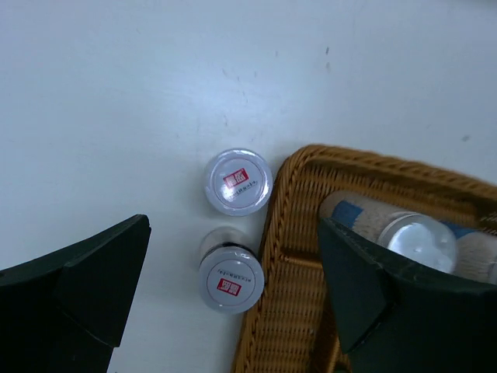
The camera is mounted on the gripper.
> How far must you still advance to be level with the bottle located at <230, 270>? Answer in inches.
~1.4 inches
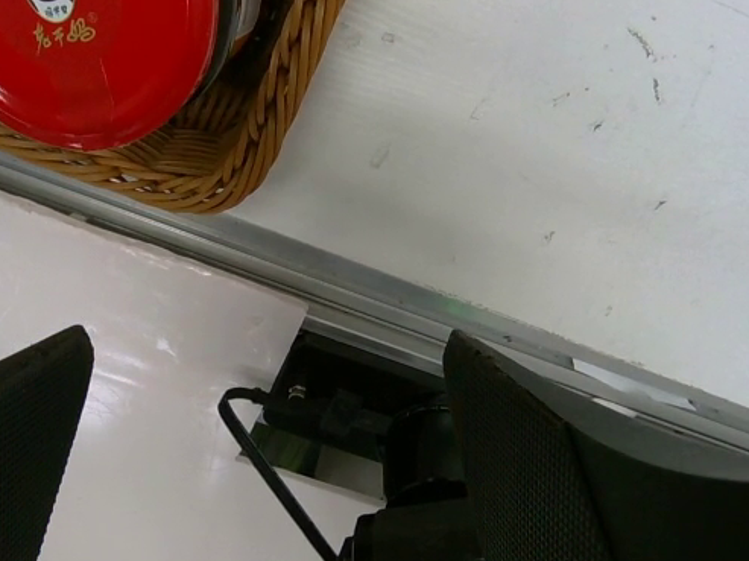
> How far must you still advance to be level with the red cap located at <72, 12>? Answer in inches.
~1.5 inches
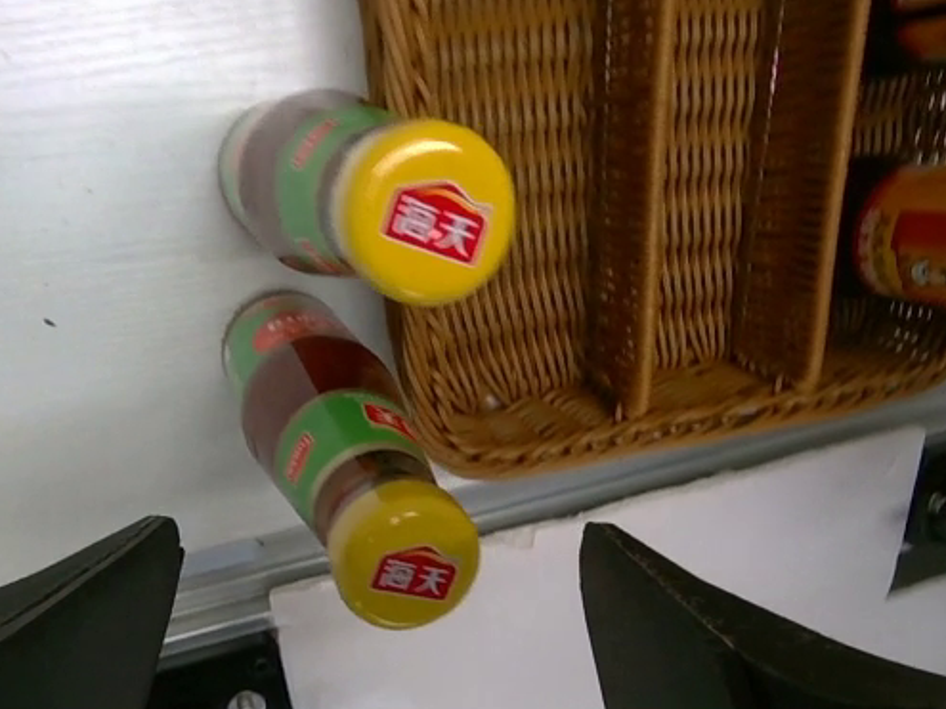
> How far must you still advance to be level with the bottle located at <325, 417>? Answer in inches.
~2.1 inches
